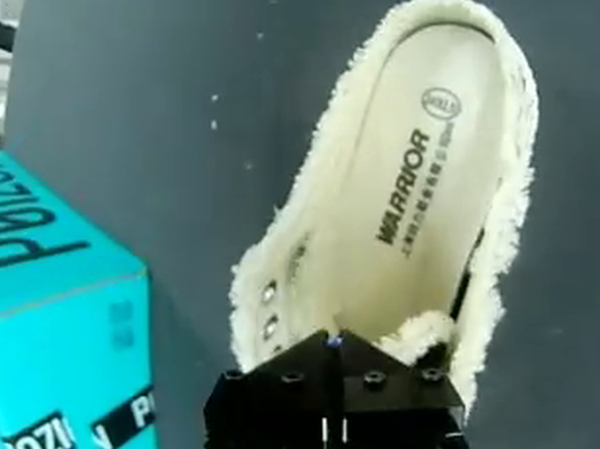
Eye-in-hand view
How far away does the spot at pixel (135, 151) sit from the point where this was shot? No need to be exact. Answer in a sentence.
The spot at pixel (135, 151) appears at a camera distance of 30 cm.
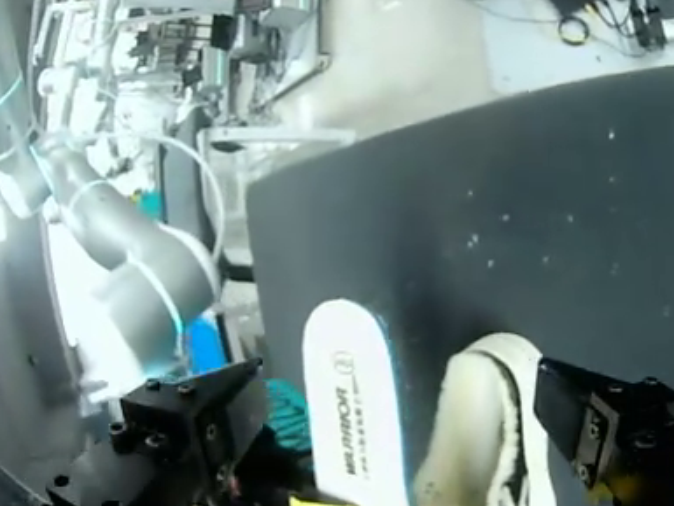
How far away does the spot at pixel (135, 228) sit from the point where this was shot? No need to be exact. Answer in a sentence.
The spot at pixel (135, 228) appears at a camera distance of 39 cm.
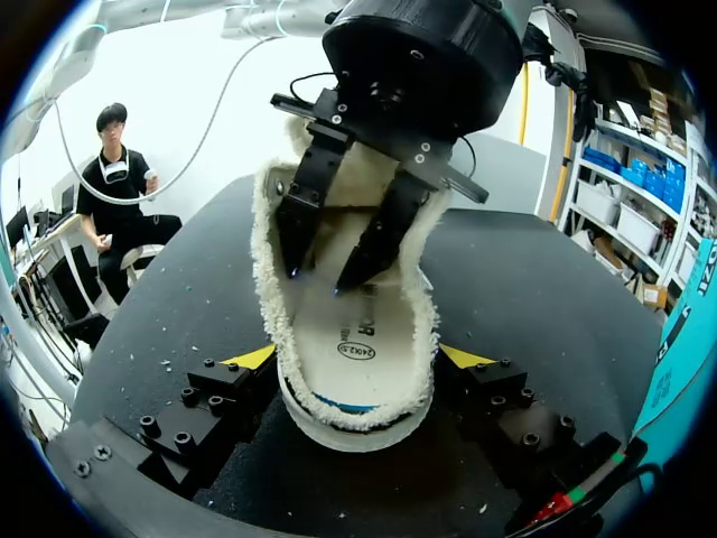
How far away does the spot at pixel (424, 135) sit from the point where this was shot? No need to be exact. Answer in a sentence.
The spot at pixel (424, 135) appears at a camera distance of 10 cm.
